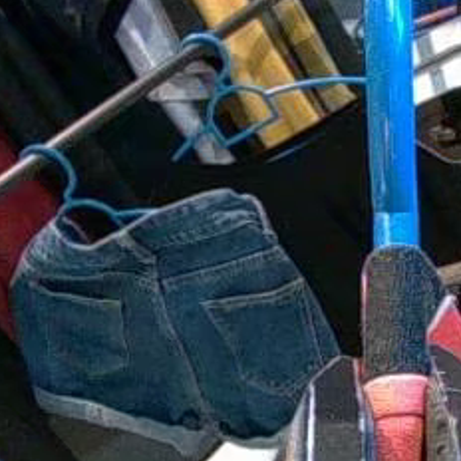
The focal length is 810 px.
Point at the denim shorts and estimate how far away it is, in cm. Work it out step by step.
Location: (177, 330)
Opposite edges: (24, 357), (317, 300)
Apparent size = √((317 − 24)² + (357 − 300)²) = 298 px
True size ≈ 32.5 cm
Distance from the camera = focal length × true size / apparent size = 810 × 32.5 / 298 = 88.3 cm
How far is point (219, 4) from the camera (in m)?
0.924
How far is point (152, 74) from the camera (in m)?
0.838
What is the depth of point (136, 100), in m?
0.831
